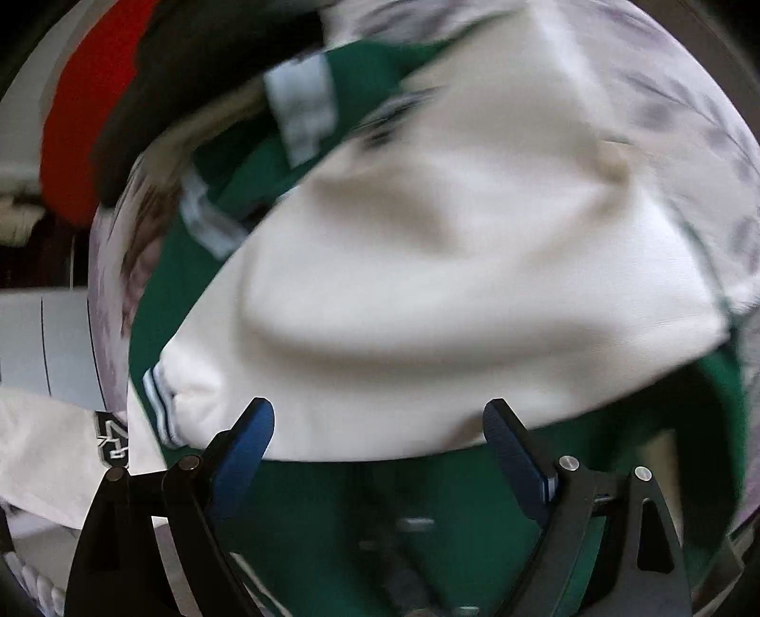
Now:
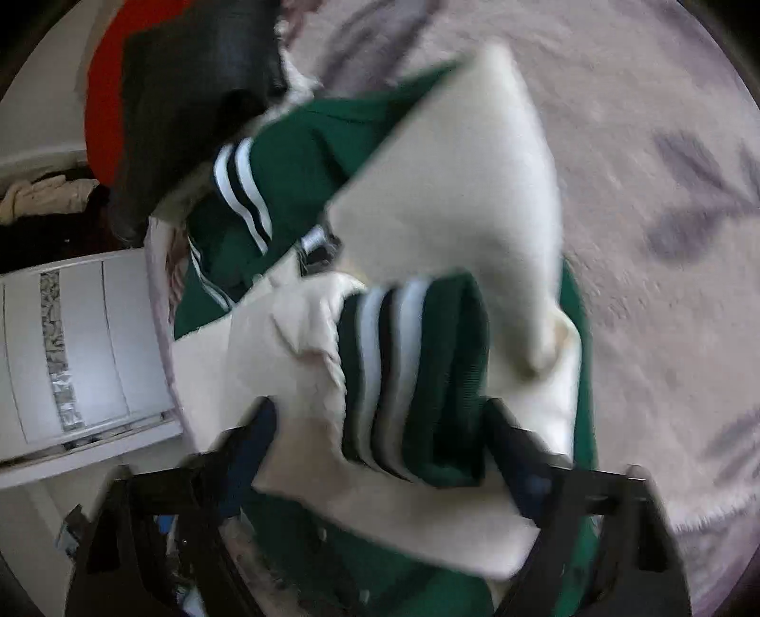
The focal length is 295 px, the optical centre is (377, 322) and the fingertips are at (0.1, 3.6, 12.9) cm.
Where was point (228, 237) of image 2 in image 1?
[247, 163]
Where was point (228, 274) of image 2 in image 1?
[243, 202]
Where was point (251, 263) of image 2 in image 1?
[280, 181]
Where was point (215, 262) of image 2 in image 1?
[225, 193]
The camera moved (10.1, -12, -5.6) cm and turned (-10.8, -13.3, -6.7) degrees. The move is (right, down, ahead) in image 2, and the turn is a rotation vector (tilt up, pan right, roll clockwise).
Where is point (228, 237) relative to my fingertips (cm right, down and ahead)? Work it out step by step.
In image 1: (247, 163)
Lens distortion: too large to triangulate
Depth by eye ~ 27.2 cm
Right of the camera ~ -15.7 cm
Down from the camera ~ -9.0 cm
Offset = (right, down, depth) - fingertips = (-15.7, -9.0, 27.2) - (0.1, 3.6, 12.9) = (-15.8, -12.6, 14.3) cm
If I closed now, would that point be between the fingertips? no
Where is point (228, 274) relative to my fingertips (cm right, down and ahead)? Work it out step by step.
In image 1: (243, 202)
Lens distortion: too large to triangulate
Depth by eye ~ 27.9 cm
Right of the camera ~ -15.7 cm
Down from the camera ~ -5.1 cm
Offset = (right, down, depth) - fingertips = (-15.7, -5.1, 27.9) - (0.1, 3.6, 12.9) = (-15.8, -8.7, 15.0) cm
If I closed now, would that point be between the fingertips? no
